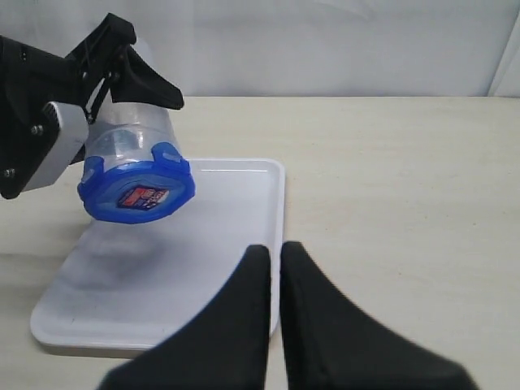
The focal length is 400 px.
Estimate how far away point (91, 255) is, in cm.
39.3
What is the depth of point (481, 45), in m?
0.618
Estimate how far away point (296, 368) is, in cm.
7.9
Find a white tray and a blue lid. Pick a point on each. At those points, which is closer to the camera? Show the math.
White tray: at (132, 282), depth ≈ 36.5 cm
Blue lid: at (143, 191), depth ≈ 29.1 cm
Depths: 29.1 < 36.5
Answer: blue lid
